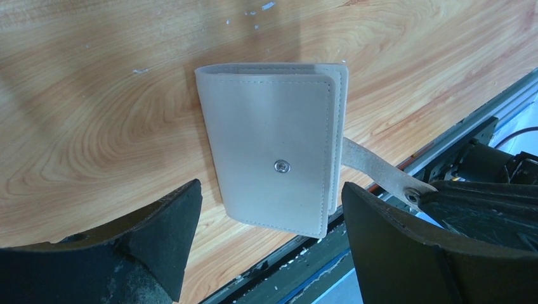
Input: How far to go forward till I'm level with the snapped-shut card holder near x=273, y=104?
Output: 1.0 inches
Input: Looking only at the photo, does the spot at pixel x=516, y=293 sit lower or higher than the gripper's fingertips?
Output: lower
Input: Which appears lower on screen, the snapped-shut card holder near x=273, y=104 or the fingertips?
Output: the fingertips
